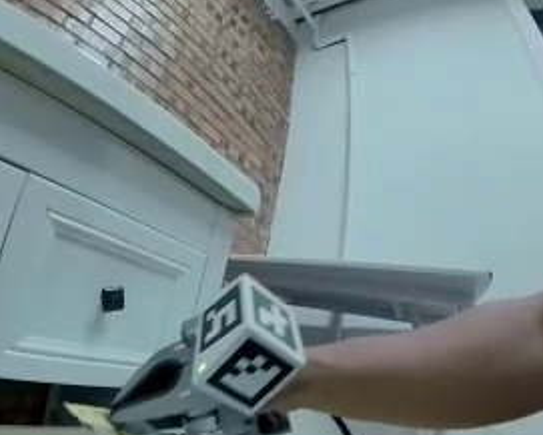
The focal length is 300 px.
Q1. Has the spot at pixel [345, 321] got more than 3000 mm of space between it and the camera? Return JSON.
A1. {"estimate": false}

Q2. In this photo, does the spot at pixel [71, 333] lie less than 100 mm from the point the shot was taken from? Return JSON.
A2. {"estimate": false}

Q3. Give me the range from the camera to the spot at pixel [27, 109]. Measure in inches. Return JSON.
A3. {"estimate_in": 9.9}

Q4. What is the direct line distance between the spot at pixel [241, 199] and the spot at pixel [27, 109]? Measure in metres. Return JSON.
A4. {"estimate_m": 0.337}

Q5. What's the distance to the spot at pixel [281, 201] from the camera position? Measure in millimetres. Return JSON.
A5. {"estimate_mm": 1489}

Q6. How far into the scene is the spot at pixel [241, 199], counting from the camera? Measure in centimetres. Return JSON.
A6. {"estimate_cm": 50.4}

